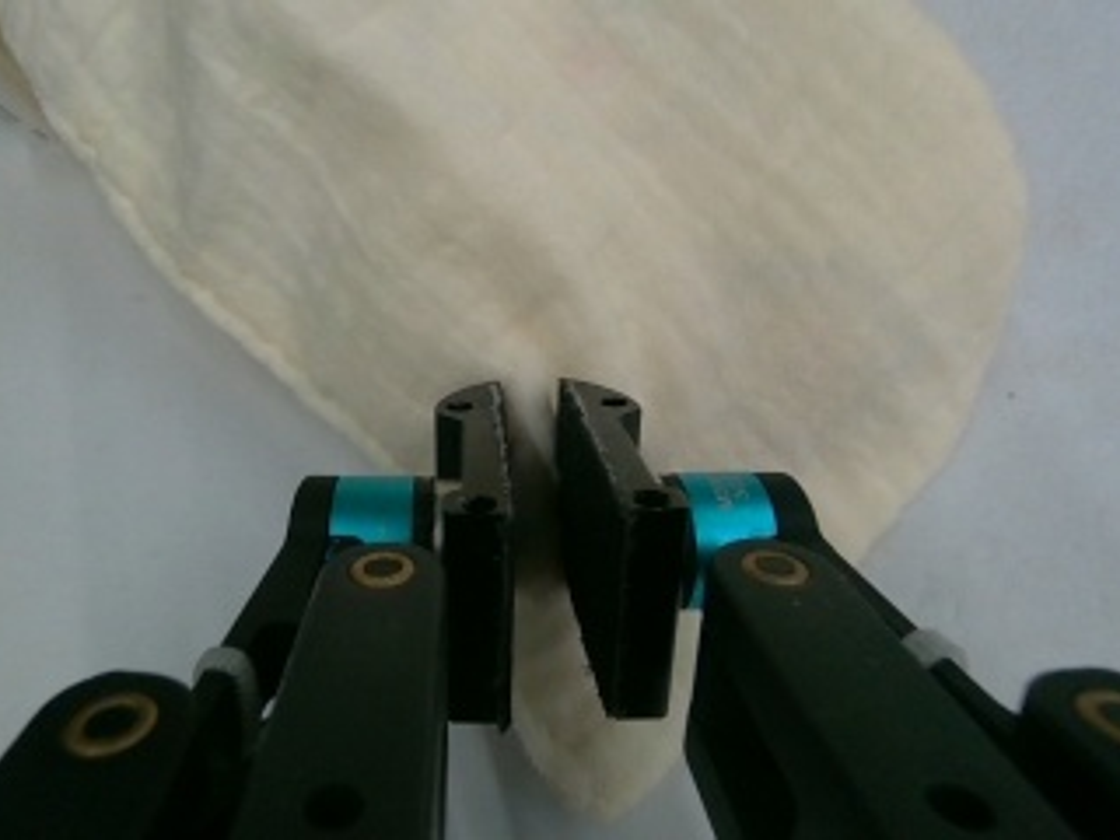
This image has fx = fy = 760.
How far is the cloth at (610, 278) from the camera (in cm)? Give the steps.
True span ≈ 15.6 cm
Edge pixels: (169, 278), (1009, 278)
Apparent span = 1009 − 169 = 840 px
Depth = focal length × true span ÷ apparent span = 760 × 15.6 ÷ 840 = 14.1 cm
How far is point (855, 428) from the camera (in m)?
0.102
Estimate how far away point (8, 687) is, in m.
0.126
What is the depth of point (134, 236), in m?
0.164
